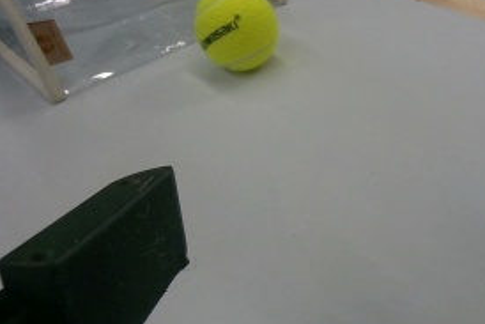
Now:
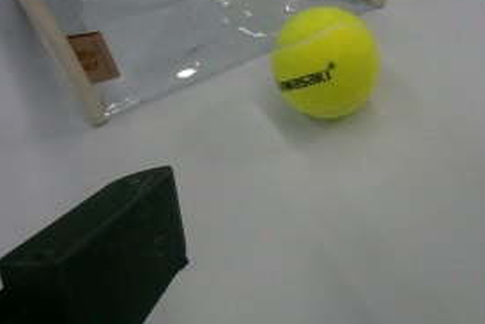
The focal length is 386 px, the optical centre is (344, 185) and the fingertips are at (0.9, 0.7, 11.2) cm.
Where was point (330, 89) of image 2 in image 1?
[239, 36]
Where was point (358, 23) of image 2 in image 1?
out of view
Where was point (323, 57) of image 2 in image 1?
[229, 12]
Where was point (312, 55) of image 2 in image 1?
[221, 12]
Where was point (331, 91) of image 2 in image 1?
[241, 38]
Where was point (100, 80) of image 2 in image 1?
[56, 62]
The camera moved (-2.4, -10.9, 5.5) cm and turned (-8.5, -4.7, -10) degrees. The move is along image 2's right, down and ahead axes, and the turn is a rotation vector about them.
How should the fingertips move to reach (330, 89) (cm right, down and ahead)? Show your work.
Same point in image 1: (239, 36)
Lens distortion: small
Without the rotation = (239, 36) rotated by (8.5, 4.7, 10) degrees = (300, -46)
Parallax in y = -46 - 89 = -135 px
Pixels from centre = -46 - 185 = -231 px
Depth = (focal length × move down - pixels from centre × move ahead) / parallax = (386 × (-10.9) - (-231) × 5.5) / (-135) = (-4207.4 - (-1270.5)) / (-135) = -2936.9 / (-135) = 21.8 cm
Right of the camera = (x - centre x) × depth / focal length = (330 - 344) × 21.8 / 386 = -0.8 cm
Down from the camera = (y - centre y) × depth / focal length = (89 - 185) × 21.8 / 386 = -5.4 cm
From the fingertips = (right, down, depth) - fingertips = (-0.8, -5.4, 21.8) - (0.9, 0.7, 11.2) = (-1.7, -6.1, 10.6) cm
Between the fingers? no
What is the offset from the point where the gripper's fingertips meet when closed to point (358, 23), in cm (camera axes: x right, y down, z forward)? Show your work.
Same point in image 1: out of view, so can't triangulate
Depth by eye ≈ 22.3 cm
Right of the camera = (x - centre x) × depth / focal length = (358 - 344) × 22.3 / 386 = 0.8 cm
Down from the camera = (y - centre y) × depth / focal length = (23 - 185) × 22.3 / 386 = -9.4 cm
From the fingertips = (right, down, depth) - fingertips = (0.8, -9.4, 22.3) - (0.9, 0.7, 11.2) = (-0.1, -10.1, 11.1) cm
Between the fingers? no
